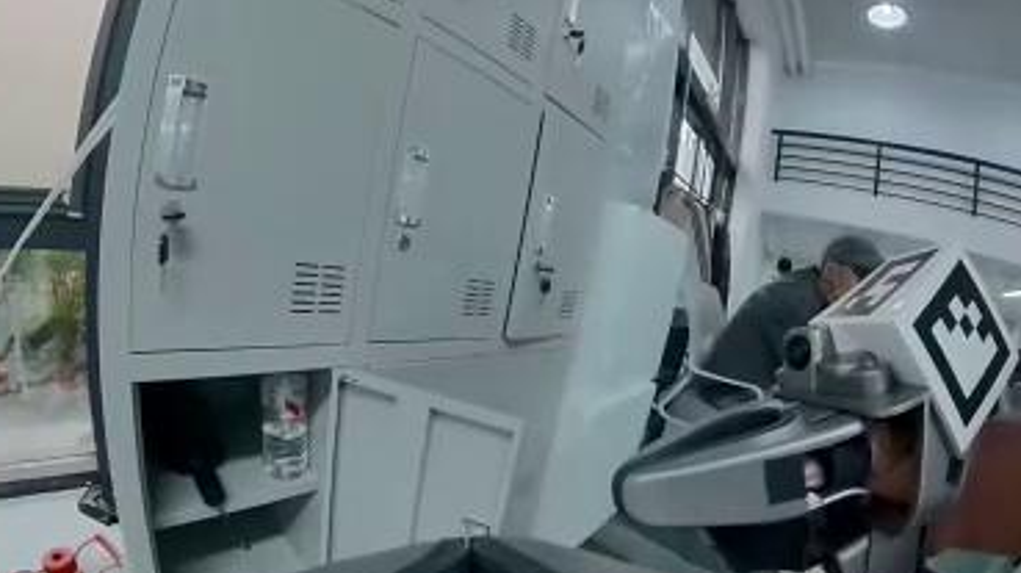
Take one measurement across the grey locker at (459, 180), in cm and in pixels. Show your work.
Real size: about 42.4 cm
Edges: (431, 338), (479, 74)
Size in the image = sqrt((479 - 431)^2 + (338 - 74)^2) = 268 px
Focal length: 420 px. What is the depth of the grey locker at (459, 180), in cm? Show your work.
Distance = focal length * real size / size in the image = 420 * 42.4 / 268 = 66.4 cm
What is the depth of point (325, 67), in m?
0.421
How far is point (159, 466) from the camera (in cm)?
56.0
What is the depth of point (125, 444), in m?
0.377
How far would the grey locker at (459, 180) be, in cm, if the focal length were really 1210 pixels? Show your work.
Distance = focal length * real size / size in the image = 1210 * 42.4 / 268 = 191.4 cm
